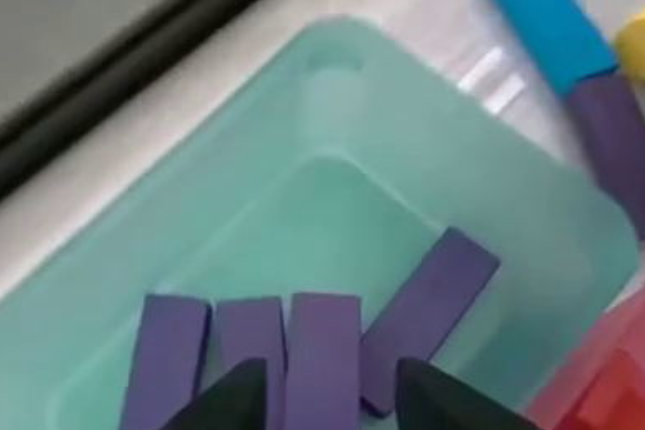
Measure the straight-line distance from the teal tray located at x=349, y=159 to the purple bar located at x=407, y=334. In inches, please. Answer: Close to 3.3 inches.
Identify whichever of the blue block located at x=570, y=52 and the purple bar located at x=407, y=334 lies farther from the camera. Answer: The blue block is the farther one.
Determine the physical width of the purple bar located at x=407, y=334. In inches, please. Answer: I'd estimate 0.9 inches.
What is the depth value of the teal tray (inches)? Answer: Depth: 9.2 inches.
